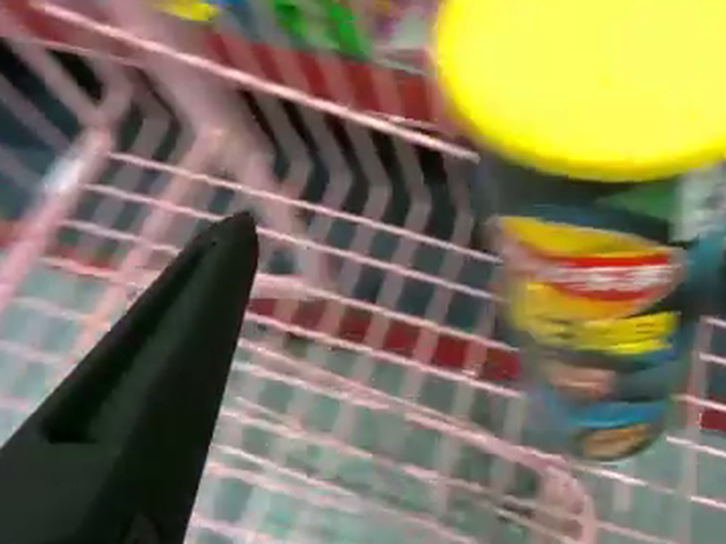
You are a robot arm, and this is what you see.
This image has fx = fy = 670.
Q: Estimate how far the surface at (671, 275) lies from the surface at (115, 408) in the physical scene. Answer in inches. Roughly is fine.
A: approx. 5 in
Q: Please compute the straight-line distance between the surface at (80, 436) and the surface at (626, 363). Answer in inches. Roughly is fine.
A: approx. 6 in
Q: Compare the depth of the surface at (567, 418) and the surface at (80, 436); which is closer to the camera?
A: the surface at (80, 436)
